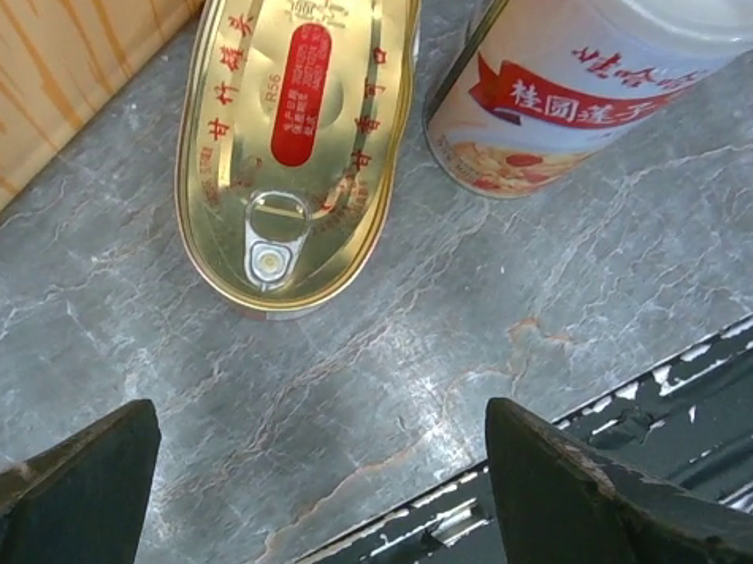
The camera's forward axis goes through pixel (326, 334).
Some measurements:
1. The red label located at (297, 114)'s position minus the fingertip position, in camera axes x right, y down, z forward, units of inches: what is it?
[-0.3, -3.6, 2.1]
